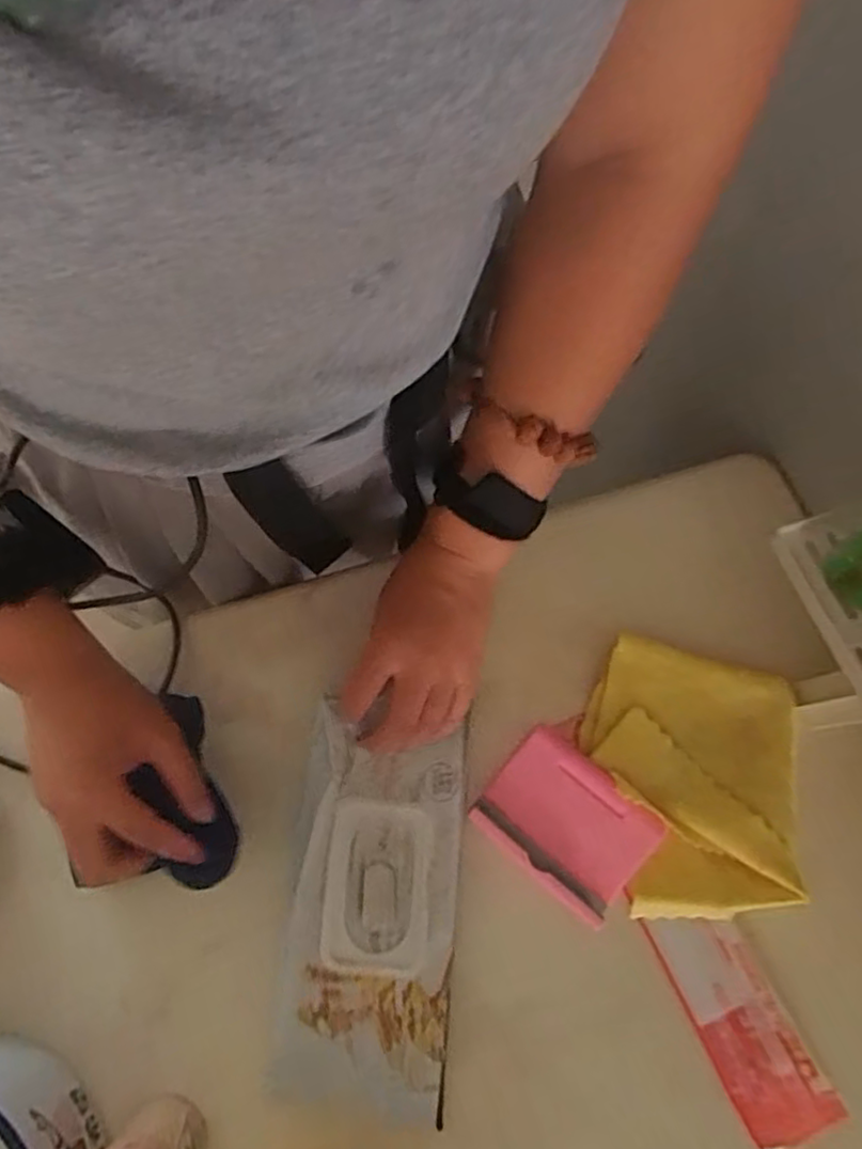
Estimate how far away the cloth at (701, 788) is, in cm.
45.2
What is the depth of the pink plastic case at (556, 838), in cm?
45.0
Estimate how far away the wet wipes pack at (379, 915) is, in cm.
42.3
